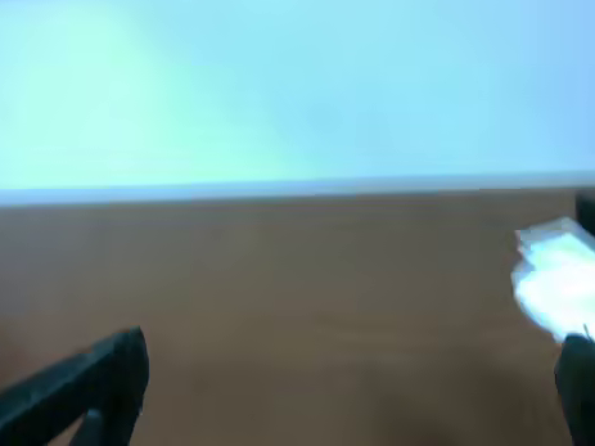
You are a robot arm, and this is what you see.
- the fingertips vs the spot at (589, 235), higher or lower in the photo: lower
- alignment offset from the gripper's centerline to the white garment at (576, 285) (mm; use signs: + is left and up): [-232, -178]
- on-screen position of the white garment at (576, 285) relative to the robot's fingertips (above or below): above
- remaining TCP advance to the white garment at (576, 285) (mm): 292
